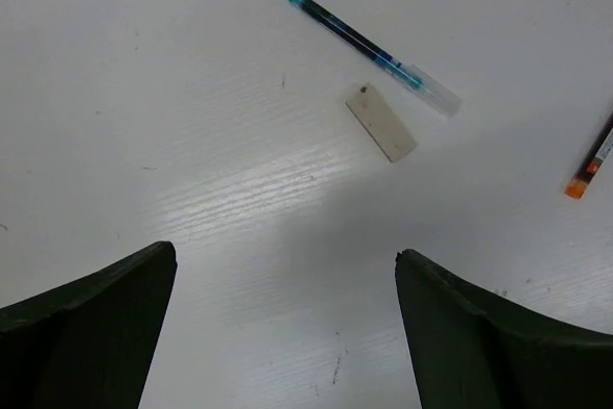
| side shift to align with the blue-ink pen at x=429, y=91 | Right 4 inches |
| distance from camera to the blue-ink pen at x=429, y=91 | 11 inches |
